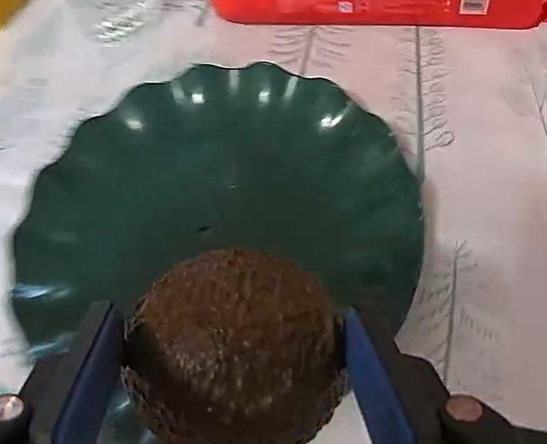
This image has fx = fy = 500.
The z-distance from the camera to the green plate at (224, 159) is thirty-one centimetres.
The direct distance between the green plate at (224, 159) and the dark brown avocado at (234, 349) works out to twenty-two centimetres.
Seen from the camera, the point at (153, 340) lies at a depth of eleven centimetres.
